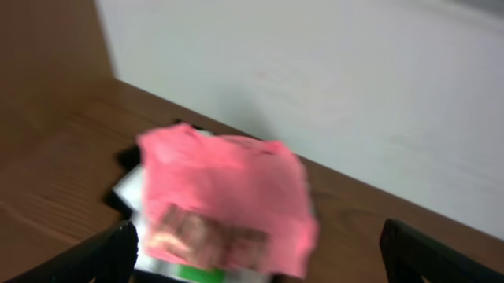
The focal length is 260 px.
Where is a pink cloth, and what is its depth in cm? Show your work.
Pixel: (230, 177)
Edges: (146, 183), (311, 214)
Apparent size = sqrt((311 - 146)^2 + (214 - 183)^2) = 168 px
Actual size ≈ 25.0 cm
Distance = focal length * actual size / apparent size = 260 * 25.0 / 168 = 38.7 cm
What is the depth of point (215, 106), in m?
0.57
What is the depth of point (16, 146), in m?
0.45
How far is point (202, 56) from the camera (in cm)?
49.4
